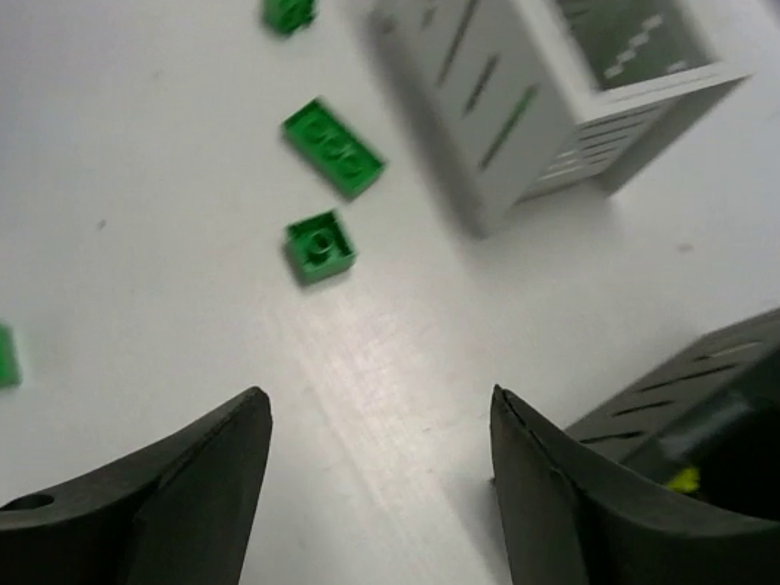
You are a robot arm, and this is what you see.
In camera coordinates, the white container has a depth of 26.0 cm.
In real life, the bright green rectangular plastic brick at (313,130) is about 6.6 cm long.
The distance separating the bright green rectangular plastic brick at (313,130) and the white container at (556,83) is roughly 16.5 cm.
